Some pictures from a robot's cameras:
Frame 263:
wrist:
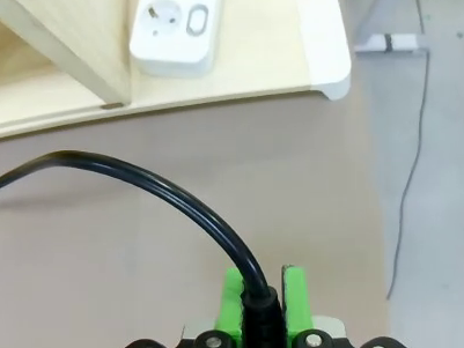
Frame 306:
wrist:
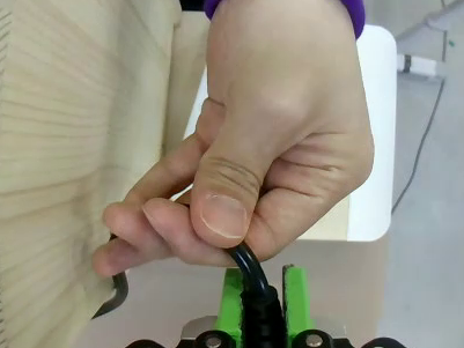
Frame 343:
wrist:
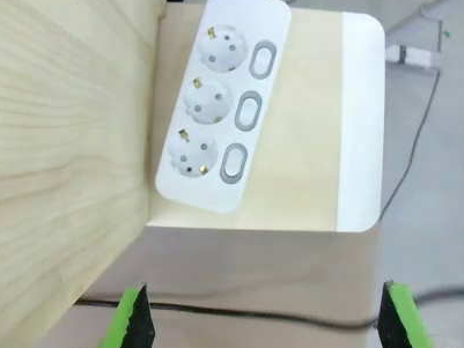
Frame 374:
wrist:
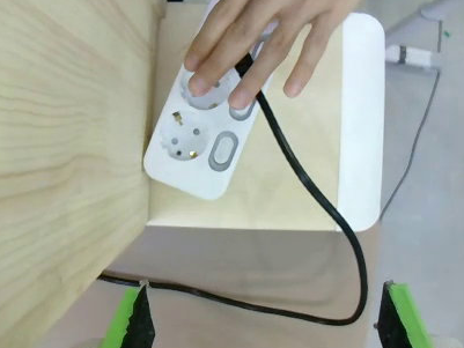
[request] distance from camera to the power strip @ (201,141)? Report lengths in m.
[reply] 0.32 metres
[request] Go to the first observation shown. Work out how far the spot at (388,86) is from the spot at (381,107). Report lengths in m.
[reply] 0.08 metres
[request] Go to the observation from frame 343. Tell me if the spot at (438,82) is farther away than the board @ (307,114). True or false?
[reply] true
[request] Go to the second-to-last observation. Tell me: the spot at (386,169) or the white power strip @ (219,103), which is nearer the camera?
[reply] the white power strip @ (219,103)
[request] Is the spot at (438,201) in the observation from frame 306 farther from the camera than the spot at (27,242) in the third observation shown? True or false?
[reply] true
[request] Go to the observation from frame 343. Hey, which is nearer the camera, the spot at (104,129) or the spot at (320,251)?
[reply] the spot at (104,129)
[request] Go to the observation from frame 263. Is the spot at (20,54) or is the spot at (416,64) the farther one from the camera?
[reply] the spot at (416,64)
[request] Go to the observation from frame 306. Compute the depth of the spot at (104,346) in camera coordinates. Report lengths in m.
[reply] 0.42 metres
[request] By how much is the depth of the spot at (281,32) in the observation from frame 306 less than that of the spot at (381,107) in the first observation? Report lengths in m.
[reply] 1.18 metres
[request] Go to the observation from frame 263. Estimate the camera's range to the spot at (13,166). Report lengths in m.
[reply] 0.43 metres
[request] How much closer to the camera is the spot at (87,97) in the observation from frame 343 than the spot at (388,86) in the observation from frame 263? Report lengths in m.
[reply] 1.14 metres
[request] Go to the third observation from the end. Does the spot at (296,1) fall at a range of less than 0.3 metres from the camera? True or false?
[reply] true
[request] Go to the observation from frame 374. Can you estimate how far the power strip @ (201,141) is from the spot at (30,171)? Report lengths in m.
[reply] 0.19 metres
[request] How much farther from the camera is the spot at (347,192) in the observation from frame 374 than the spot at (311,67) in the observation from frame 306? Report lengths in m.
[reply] 0.22 metres
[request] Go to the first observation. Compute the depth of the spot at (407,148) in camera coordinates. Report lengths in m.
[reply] 1.31 metres
